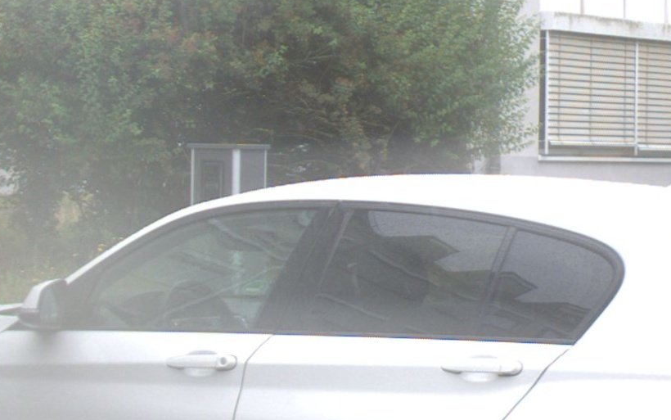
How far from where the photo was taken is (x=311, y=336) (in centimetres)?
805

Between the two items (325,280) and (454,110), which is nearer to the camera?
(325,280)

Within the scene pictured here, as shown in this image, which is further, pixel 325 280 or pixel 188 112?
pixel 188 112

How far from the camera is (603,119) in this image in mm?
29001

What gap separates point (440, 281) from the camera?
7769 millimetres

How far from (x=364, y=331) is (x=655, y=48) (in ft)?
73.9

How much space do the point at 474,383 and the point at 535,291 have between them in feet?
1.05

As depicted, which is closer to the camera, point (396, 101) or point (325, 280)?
point (325, 280)

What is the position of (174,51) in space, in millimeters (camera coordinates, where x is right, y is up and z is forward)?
(-866, 852, 15168)

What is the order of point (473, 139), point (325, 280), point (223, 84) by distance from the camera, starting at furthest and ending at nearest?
point (473, 139), point (223, 84), point (325, 280)

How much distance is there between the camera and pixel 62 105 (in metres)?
15.3

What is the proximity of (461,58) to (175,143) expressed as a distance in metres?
1.78

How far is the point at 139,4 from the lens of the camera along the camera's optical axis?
15.4 m

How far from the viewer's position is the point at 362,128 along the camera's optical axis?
1568cm

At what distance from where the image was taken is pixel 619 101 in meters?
29.3

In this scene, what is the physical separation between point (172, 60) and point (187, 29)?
0.78 ft

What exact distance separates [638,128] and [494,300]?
22.3 meters

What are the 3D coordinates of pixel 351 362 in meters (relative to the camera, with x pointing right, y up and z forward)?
(0.05, -0.43, 7.89)

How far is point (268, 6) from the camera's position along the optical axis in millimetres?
15421

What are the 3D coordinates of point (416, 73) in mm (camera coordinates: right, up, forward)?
(453, 765, 15785)

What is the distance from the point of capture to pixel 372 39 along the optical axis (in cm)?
1569

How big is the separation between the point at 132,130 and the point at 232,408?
23.8 ft

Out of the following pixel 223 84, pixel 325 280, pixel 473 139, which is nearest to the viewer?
pixel 325 280
